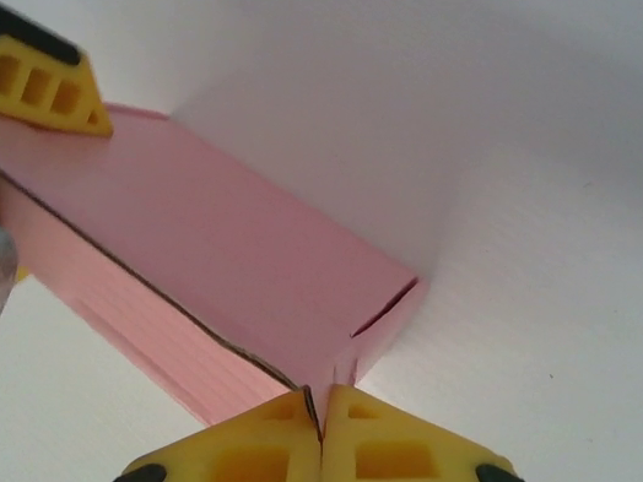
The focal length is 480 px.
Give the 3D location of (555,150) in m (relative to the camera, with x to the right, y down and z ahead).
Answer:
(0.089, -0.034, 0.181)

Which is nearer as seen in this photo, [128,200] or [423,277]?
[128,200]

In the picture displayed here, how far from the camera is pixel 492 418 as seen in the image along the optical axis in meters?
0.194

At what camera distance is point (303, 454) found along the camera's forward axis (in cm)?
6.7

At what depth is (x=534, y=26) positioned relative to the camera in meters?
0.181

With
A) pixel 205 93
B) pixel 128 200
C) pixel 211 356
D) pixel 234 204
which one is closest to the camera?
pixel 211 356

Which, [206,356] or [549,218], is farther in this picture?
[549,218]

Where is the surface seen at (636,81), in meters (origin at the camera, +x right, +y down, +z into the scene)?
(0.113, -0.057, 0.171)

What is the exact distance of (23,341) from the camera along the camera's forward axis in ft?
0.893

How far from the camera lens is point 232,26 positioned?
22.5 cm

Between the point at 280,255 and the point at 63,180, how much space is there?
2.42 inches

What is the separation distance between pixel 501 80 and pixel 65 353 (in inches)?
10.12

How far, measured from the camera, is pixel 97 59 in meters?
0.254

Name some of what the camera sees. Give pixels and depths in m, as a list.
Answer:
- box [228, 241]: 0.134 m
- thin dark slit [388, 307]: 0.156 m

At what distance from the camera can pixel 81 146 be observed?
0.475 ft

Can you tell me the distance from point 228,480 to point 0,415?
281 mm

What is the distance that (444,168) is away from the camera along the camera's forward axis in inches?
7.69
